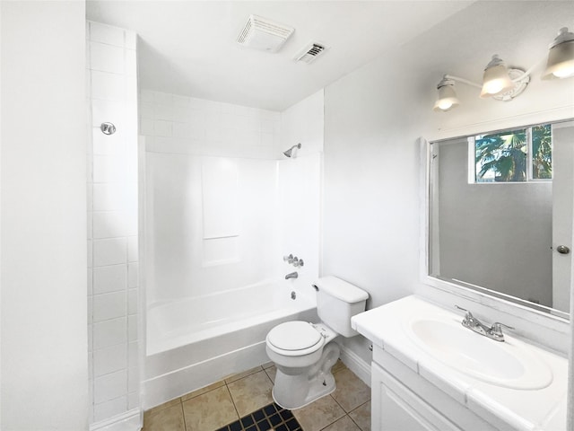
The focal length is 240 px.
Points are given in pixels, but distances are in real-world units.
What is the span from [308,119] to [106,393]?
2.49m

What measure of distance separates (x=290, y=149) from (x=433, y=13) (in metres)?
1.52

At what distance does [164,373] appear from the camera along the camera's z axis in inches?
63.7

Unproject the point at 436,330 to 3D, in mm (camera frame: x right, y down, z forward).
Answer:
(732, 565, 1164)

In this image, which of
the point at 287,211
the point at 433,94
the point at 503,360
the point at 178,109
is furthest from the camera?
the point at 287,211

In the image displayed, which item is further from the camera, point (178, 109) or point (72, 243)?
point (178, 109)

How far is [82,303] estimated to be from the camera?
0.70ft

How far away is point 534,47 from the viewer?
0.97 metres

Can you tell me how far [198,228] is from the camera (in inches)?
95.2

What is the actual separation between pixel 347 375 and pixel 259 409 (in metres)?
0.71

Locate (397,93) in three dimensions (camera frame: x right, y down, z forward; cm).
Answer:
(70, -77, 150)

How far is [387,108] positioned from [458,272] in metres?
1.08

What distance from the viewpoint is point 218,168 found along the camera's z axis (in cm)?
249

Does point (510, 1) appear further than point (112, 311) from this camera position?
No

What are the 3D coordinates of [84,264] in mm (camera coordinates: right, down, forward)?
(-184, 45, 216)

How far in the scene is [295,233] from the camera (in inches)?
101

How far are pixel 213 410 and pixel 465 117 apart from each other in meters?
2.26

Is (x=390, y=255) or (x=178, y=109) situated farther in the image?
(x=178, y=109)

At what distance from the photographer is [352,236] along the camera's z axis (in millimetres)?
1858

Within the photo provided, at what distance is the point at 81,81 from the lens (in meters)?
0.21

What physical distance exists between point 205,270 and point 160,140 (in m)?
1.33

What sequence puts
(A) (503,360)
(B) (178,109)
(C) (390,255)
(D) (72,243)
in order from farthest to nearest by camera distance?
(B) (178,109) → (C) (390,255) → (A) (503,360) → (D) (72,243)

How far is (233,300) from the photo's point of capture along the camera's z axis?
2.58 meters
